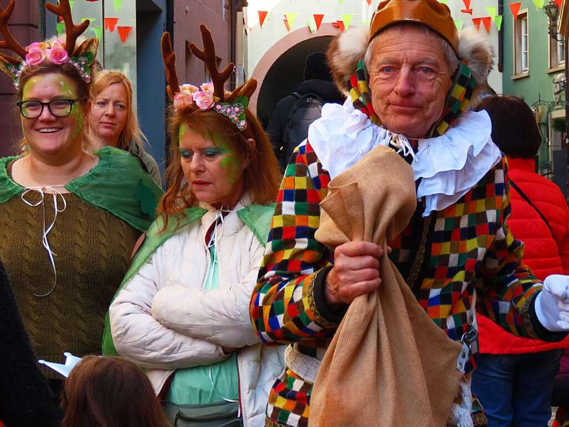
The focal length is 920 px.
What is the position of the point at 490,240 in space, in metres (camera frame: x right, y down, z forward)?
(0.57, 0.07, 2.53)

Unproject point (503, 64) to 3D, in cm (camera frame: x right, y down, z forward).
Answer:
(547, -373, 2294)

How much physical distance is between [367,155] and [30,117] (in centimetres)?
204

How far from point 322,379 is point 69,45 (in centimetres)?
237

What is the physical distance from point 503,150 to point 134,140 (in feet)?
7.15

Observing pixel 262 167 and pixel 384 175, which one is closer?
pixel 384 175

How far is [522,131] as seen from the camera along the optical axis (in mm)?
4465

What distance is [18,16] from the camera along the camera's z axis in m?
7.42

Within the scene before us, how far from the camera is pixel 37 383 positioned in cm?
176

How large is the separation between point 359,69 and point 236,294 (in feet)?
3.49

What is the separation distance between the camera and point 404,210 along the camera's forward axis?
2.15 m

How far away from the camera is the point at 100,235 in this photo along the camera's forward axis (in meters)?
3.80

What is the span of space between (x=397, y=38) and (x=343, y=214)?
2.15ft

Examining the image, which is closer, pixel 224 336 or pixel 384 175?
pixel 384 175

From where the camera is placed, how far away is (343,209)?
83.3 inches

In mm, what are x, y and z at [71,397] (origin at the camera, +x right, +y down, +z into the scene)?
(-654, 565, 2816)

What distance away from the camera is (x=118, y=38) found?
1192cm

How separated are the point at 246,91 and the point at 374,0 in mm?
14995

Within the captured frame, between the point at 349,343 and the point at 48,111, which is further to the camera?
the point at 48,111

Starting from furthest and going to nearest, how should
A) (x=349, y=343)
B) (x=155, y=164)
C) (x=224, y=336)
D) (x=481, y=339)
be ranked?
1. (x=155, y=164)
2. (x=481, y=339)
3. (x=224, y=336)
4. (x=349, y=343)

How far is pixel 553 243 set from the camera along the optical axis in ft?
14.4

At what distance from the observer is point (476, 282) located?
275 centimetres

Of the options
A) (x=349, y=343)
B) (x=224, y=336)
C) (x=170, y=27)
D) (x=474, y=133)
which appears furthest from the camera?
(x=170, y=27)
